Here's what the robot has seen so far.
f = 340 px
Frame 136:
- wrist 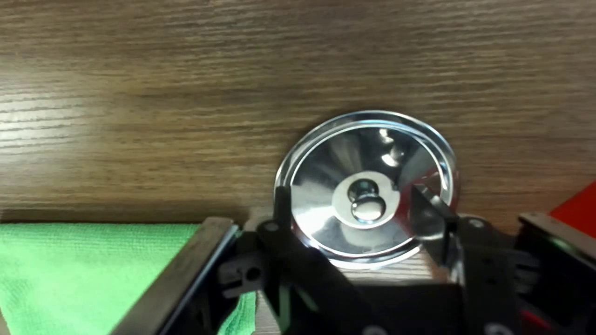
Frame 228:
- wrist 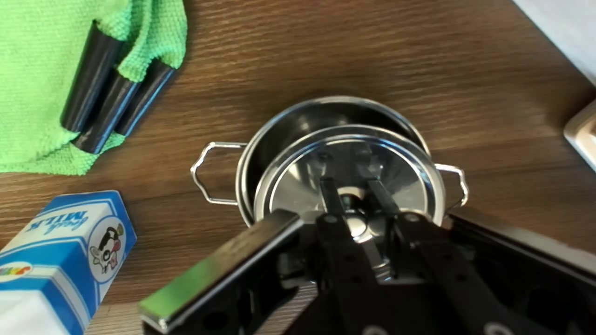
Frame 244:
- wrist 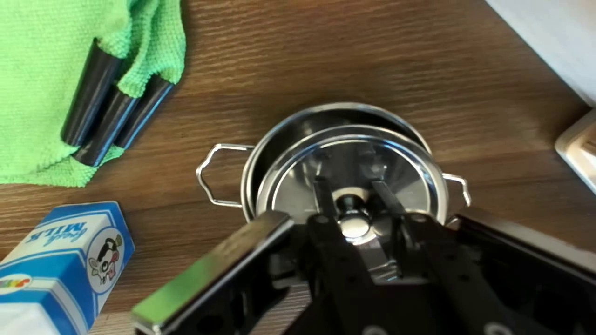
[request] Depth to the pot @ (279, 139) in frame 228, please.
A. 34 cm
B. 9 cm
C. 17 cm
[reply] C
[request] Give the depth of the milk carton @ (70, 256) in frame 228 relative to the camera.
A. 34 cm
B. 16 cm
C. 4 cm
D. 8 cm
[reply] B
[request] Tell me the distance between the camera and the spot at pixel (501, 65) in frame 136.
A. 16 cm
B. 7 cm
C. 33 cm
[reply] A
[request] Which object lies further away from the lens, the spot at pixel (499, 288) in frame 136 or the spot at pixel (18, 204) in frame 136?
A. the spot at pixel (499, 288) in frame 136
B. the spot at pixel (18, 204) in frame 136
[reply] B
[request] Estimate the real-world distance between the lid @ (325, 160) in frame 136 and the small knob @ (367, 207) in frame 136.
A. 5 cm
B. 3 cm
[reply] B
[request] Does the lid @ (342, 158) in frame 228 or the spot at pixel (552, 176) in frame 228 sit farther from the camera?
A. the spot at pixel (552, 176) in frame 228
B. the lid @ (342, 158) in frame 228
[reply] A
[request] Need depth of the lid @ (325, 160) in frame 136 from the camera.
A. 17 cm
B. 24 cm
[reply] A
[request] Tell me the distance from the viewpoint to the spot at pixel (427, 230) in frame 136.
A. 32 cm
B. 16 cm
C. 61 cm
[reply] B
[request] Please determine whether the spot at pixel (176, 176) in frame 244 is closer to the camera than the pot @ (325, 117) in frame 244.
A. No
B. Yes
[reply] A
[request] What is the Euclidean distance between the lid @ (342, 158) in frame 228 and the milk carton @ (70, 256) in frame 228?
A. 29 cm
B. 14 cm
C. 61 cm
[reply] B
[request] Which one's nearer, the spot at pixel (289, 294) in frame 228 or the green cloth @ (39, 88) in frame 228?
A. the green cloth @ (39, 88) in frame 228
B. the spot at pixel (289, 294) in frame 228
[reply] B
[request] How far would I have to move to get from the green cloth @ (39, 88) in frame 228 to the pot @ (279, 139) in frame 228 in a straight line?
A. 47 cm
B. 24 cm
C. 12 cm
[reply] C
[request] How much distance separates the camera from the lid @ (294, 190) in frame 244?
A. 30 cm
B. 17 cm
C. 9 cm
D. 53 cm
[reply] B
